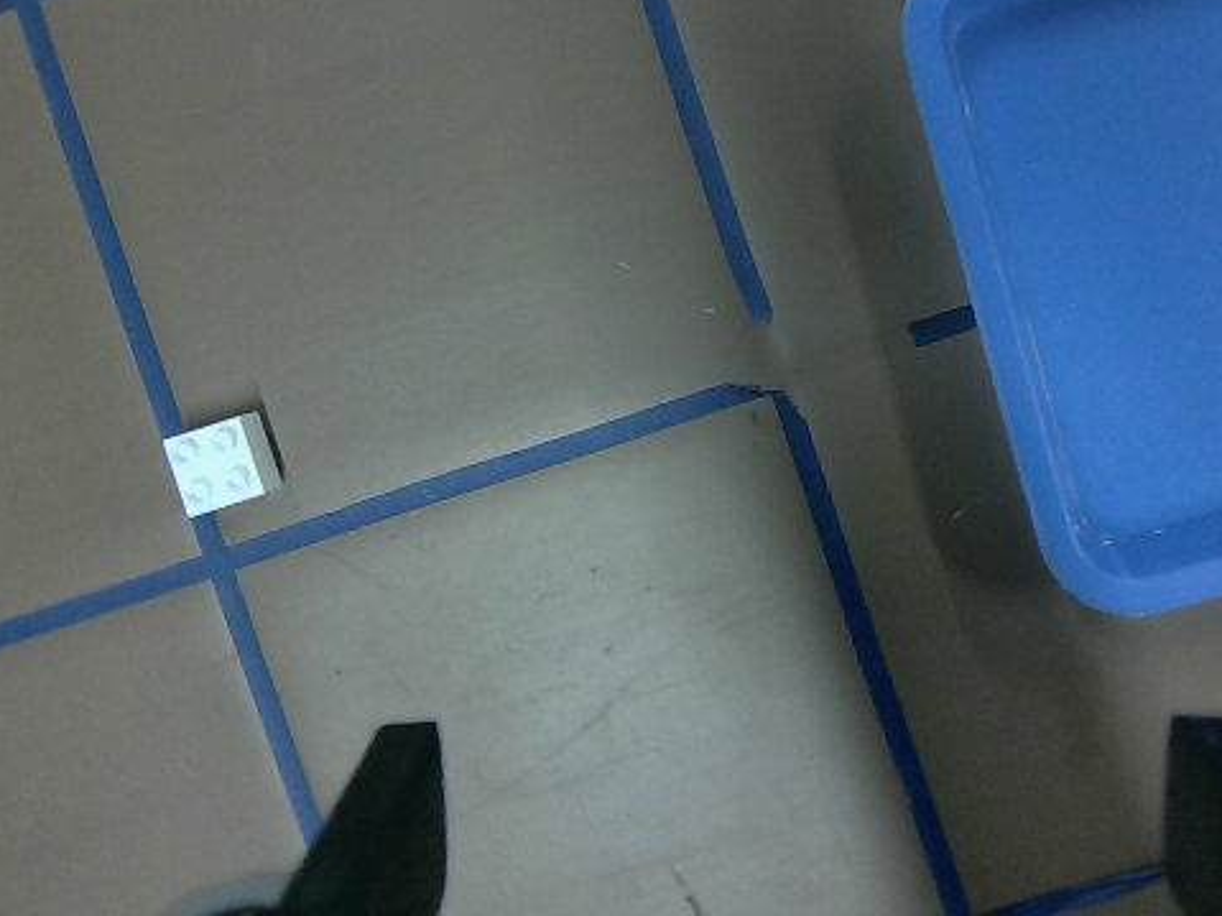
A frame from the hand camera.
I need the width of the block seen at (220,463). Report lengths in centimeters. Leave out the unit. 3.9
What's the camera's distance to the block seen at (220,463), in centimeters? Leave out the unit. 47.6
